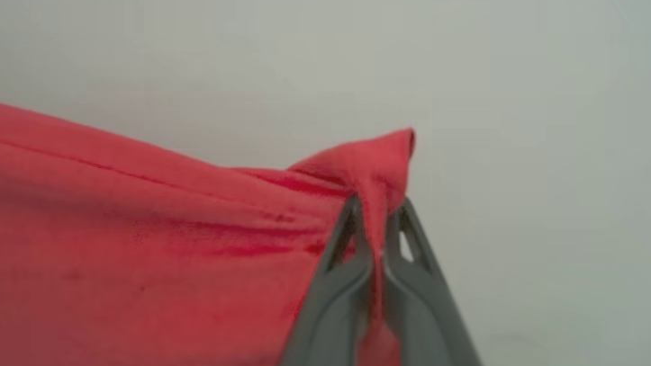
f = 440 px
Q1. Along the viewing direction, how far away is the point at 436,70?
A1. about 27.5 centimeters

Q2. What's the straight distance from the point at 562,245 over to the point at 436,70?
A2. about 17.2 centimeters

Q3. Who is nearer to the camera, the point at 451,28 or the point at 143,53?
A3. the point at 451,28

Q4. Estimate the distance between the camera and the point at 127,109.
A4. about 33.2 centimeters

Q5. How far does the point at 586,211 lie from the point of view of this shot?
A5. about 30.5 centimeters

